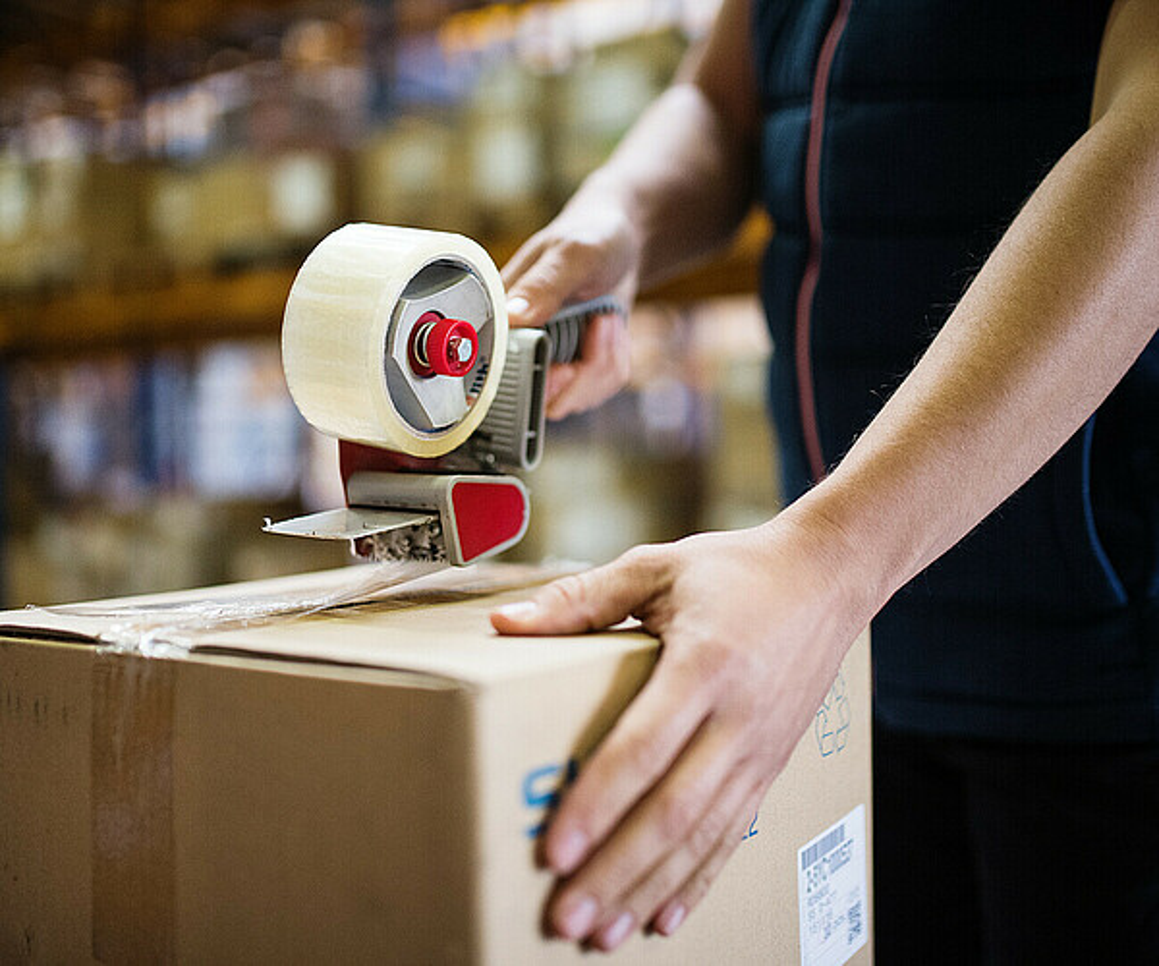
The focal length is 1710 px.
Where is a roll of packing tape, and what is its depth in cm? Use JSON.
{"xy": [385, 333], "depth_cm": 75.9}
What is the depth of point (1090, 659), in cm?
91.2
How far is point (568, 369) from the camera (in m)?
0.99
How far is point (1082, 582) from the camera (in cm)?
90.7
